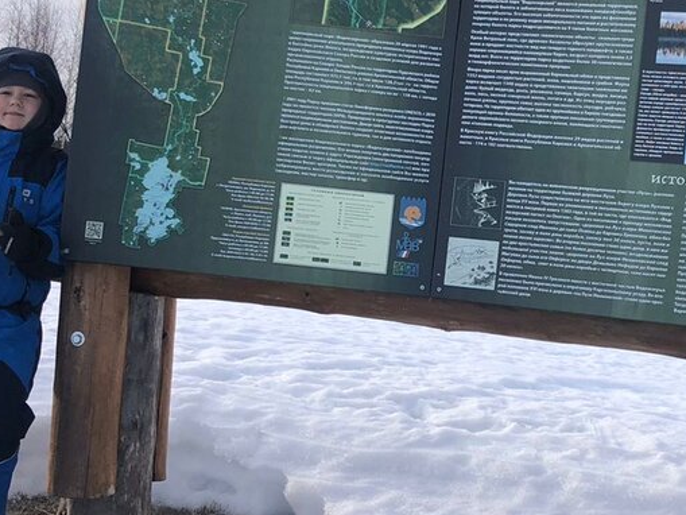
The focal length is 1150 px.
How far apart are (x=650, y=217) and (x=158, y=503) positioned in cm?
287

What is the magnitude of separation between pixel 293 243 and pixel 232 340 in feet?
16.2

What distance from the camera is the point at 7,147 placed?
482 cm

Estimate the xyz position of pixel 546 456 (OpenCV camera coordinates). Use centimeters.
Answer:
(113, 110, 627)

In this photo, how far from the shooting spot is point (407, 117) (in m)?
4.49

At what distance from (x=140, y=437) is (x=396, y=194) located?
1516mm

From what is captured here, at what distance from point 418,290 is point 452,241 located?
0.76 feet

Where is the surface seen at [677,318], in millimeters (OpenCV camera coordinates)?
(1237, 227, 4149)

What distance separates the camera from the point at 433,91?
4.47m

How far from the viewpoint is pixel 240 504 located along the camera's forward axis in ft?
18.5

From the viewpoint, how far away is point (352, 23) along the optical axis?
454cm

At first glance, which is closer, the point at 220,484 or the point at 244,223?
the point at 244,223

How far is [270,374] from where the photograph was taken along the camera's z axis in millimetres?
8053

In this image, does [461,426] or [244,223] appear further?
[461,426]

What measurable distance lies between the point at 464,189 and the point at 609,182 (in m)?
0.56

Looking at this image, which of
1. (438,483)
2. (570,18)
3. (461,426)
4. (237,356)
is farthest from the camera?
(237,356)

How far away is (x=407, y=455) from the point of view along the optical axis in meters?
5.94

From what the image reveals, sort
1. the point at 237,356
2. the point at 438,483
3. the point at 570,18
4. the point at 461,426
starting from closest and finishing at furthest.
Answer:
the point at 570,18
the point at 438,483
the point at 461,426
the point at 237,356

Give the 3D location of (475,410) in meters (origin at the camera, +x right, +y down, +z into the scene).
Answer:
(0.86, 0.99, 7.38)

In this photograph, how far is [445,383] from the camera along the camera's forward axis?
835cm

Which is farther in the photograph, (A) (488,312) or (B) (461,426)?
(B) (461,426)

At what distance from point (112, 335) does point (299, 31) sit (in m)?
1.45

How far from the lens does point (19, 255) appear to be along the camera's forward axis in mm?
4578
